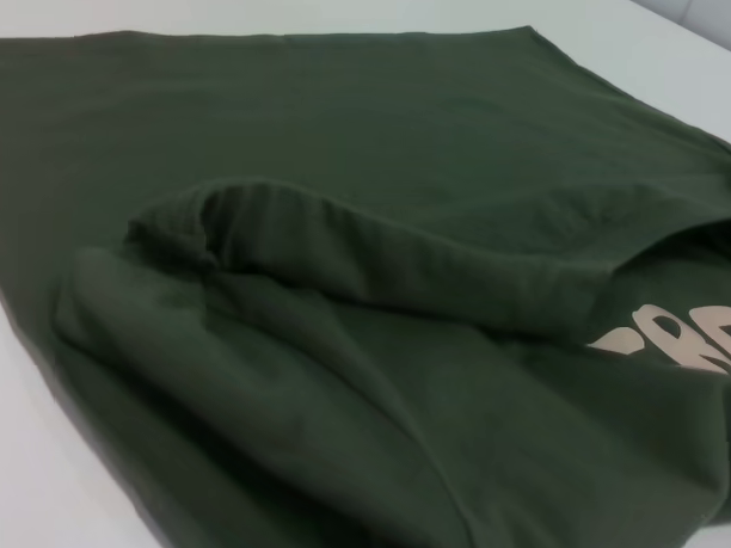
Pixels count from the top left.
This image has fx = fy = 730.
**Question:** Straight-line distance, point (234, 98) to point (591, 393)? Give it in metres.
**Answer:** 0.264 metres

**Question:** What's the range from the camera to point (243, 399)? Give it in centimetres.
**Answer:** 22.6 centimetres

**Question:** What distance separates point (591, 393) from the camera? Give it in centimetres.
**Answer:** 28.0 centimetres

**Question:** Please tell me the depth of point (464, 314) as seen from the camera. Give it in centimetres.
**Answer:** 30.1 centimetres

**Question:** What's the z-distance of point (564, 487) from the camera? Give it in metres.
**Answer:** 0.234 metres

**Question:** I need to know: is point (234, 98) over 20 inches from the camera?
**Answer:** no

